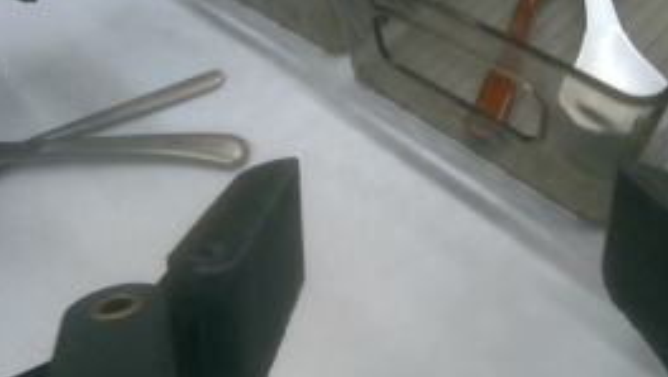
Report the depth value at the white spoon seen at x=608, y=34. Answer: 24.0 cm
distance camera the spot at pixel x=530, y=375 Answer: 18.5 cm
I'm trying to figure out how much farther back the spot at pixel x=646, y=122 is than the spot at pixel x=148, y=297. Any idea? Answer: 8.1 cm
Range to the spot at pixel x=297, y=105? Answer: 28.4 cm
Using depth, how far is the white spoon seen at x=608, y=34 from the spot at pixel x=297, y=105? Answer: 15.5 cm
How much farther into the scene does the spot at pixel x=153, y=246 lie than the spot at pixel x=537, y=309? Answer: 5.9 cm
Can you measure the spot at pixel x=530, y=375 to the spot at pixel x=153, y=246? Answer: 16.6 cm
